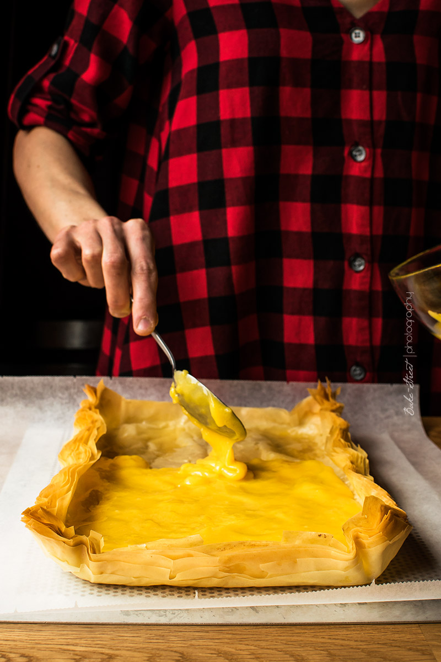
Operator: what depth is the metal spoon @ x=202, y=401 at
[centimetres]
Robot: 62.7cm, roughly.
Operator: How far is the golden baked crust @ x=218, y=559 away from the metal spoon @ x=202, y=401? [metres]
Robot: Just about 0.157m.
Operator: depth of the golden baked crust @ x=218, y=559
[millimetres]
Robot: 492mm or so.
